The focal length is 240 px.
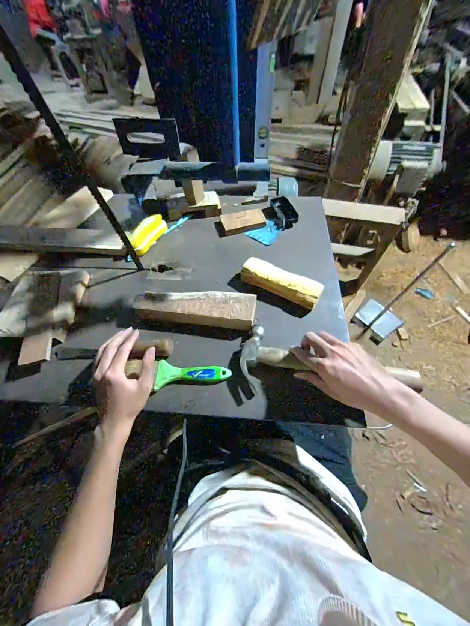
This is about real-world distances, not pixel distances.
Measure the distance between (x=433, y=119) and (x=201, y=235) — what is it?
1.434 meters

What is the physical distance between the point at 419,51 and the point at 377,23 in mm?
799

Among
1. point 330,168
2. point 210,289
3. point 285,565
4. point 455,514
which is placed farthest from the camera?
point 330,168

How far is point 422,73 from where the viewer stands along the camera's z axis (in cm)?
128.9

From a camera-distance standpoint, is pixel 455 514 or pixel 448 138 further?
pixel 448 138

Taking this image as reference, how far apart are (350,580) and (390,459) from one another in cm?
100.0

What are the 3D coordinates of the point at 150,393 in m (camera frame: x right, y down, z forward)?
(-0.145, 0.138, 0.419)

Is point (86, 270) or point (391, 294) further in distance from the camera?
point (391, 294)

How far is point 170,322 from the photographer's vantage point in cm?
48.6

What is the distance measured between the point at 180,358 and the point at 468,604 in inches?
48.57

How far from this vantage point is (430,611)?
22.9cm

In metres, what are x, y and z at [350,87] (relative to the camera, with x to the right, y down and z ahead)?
(0.438, -0.860, 0.929)

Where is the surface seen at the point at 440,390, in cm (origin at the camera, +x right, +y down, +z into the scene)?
(102.9, 38.7, 121.8)

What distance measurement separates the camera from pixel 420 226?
164.3cm

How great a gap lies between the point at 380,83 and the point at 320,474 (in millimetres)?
1226

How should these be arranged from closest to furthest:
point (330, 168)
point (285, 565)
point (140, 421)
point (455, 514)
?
point (285, 565)
point (140, 421)
point (455, 514)
point (330, 168)

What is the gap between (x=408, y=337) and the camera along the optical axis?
133.7 centimetres

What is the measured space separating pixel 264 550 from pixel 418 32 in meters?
1.311

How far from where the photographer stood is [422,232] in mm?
1600

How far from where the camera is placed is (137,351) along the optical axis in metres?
0.455

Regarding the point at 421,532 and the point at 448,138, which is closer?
the point at 421,532

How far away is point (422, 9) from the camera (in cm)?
68.5

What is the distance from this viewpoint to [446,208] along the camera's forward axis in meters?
1.486
